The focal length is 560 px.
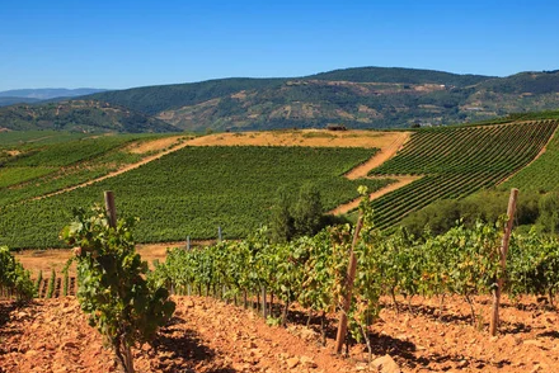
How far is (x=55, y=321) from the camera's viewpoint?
12.2 m

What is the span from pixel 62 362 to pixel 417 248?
11708 mm

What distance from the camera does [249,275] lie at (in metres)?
14.4

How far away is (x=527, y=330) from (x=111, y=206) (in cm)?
896

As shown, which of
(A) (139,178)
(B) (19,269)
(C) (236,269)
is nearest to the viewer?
(C) (236,269)

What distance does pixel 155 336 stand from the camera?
32.4 ft

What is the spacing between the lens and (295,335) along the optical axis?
1215 cm

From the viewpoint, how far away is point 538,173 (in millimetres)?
68569

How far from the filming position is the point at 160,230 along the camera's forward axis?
181ft

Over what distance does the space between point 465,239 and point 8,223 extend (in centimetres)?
5597

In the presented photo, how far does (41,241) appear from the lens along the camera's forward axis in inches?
2022

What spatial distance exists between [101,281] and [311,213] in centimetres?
4100

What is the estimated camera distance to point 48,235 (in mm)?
52942

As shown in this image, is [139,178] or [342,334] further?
[139,178]

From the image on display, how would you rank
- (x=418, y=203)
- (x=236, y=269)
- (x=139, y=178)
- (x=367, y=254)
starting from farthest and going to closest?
(x=139, y=178), (x=418, y=203), (x=236, y=269), (x=367, y=254)

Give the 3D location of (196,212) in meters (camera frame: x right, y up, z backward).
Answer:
(-8.98, -2.85, -61.93)

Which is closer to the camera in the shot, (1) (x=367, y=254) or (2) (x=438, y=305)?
(1) (x=367, y=254)

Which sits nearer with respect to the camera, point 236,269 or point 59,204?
point 236,269

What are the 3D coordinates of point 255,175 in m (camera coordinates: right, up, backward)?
(-3.23, 1.48, -79.26)

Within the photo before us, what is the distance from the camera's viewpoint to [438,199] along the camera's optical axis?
180 feet

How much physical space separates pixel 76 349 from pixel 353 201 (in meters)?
54.9

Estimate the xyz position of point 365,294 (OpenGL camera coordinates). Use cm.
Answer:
(166, -210, -1077)

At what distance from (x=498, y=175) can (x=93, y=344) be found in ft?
222
